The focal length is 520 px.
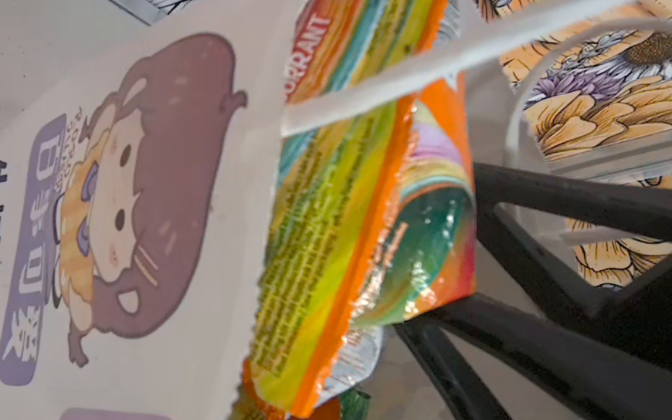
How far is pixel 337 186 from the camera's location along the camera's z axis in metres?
0.11

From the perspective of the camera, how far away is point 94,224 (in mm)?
123

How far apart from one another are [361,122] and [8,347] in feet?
0.39

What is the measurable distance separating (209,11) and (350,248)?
0.206 ft

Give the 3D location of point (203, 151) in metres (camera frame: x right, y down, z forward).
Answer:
(-0.028, -0.011, 0.105)

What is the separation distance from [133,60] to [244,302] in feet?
0.28

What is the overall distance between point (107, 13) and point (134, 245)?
0.36 m

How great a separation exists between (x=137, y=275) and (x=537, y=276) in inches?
5.50

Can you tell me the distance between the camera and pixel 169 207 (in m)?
0.11

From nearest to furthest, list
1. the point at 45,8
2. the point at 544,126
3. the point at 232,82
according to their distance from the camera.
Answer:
the point at 232,82 < the point at 45,8 < the point at 544,126

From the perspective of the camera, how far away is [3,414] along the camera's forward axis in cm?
12.7

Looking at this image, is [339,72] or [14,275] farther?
[14,275]

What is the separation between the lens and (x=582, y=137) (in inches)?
31.72

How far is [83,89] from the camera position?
0.15 m

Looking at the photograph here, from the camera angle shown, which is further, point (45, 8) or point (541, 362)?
point (45, 8)

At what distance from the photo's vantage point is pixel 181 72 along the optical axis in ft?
0.39

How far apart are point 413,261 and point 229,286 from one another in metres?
0.05

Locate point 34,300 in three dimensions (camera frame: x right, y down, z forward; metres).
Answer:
(-0.086, 0.025, 0.133)

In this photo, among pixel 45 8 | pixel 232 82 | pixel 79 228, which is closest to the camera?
pixel 232 82

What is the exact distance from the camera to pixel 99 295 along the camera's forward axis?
0.372 ft

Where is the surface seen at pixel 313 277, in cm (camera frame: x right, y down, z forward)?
(-0.6, 1.3, 11.2)

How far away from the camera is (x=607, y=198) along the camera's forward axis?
177mm
